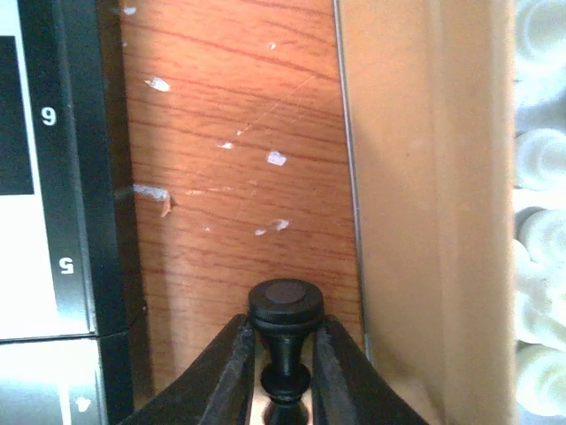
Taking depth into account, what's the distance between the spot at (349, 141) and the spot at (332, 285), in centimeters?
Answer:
Best guess: 4.0 cm.
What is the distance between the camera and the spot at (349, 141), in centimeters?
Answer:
9.1 cm or so.
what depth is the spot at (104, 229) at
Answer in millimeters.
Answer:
Around 76 mm.
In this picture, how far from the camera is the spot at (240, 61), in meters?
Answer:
I'd estimate 0.087 m.
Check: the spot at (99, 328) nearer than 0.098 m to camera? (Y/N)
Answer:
Y
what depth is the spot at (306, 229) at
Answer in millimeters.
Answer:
Approximately 94 mm.
